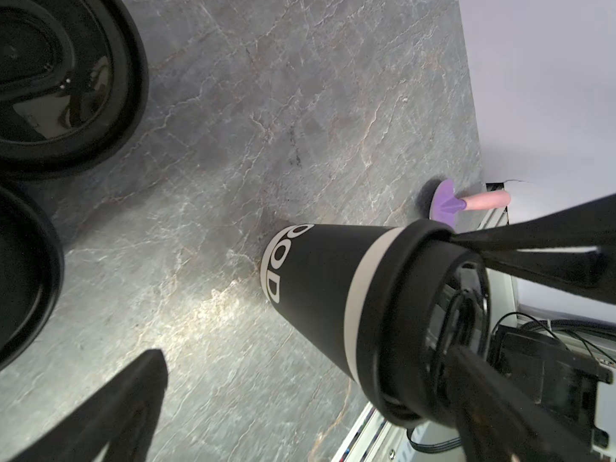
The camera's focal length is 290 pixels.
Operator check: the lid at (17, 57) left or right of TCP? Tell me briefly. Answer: The lid at (17, 57)? left.
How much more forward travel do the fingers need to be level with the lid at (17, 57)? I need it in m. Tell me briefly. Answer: It's 0.054 m.
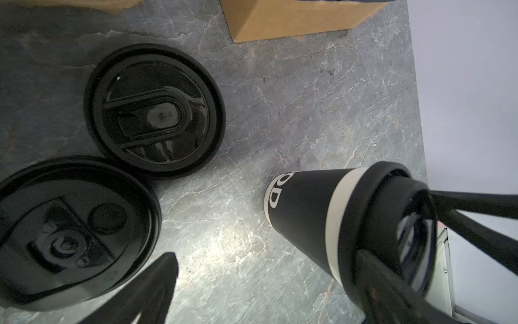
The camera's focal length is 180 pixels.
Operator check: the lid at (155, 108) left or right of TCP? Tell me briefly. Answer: The lid at (155, 108)? left.
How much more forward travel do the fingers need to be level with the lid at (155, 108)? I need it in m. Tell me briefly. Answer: It's 0.062 m.
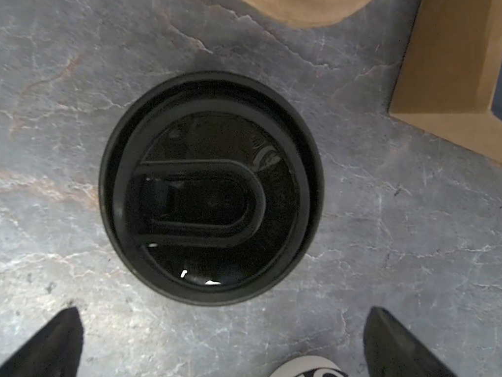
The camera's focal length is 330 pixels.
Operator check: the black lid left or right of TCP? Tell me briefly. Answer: The black lid? left.
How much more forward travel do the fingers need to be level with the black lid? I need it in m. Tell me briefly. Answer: It's 0.037 m.
